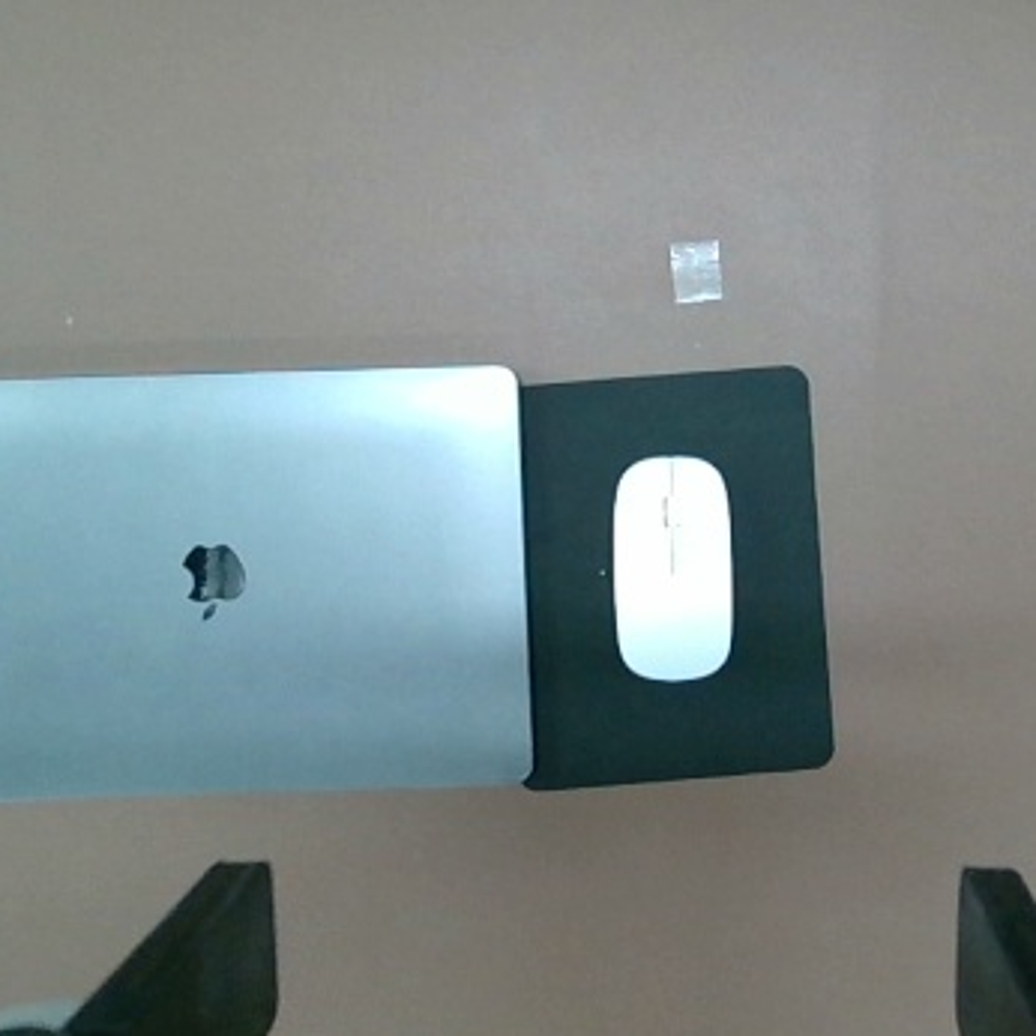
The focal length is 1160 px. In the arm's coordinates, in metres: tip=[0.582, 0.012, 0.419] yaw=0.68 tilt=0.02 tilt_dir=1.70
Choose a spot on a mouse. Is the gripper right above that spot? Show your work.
Mouse: at (675, 567)
Going straight down, the gripper lands at: (666, 517)
Error right in the picture ≈ 0.004 m
Error up in the picture ≈ -0.025 m
Picture right, in the arm's axes = (cos(yaw), sin(yaw)) = (cos(0.68), sin(0.68)) = (0.778, 0.629)
Picture up, in the arm's axes = (-sin(yaw), cos(yaw)) = (-0.629, 0.778)
Move = error right × picture right + error up × picture up = 0.004 × (0.778, 0.629) + (-0.025) × (-0.629, 0.778) = (0.019, -0.017) m
Target = tip + move = (0.582, 0.012) + (0.019, -0.017) = (0.601, -0.005) m
Distance to move = √(0.019² + (-0.017)²) = 0.025 m
Lined up (within 0.02 m)? 0.025 ≥ 0.02, so no
